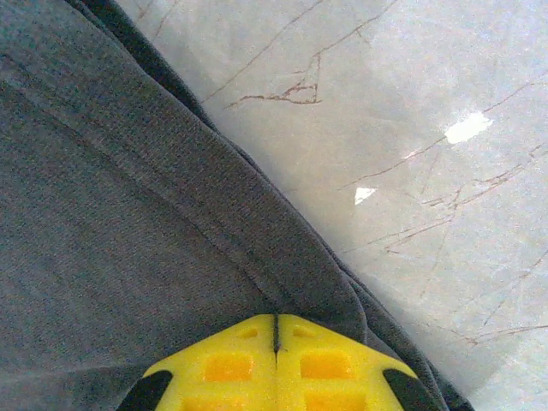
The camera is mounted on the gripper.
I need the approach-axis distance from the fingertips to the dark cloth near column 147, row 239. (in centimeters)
~0.7 centimeters

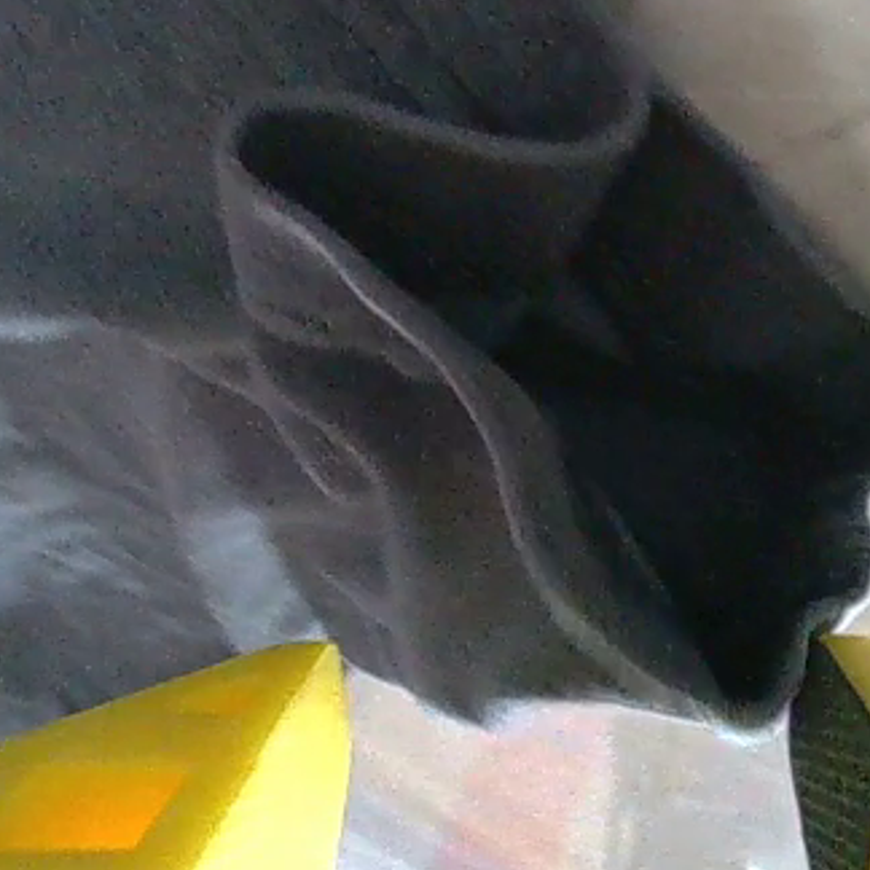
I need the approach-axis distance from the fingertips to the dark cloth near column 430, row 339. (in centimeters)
~1.0 centimeters

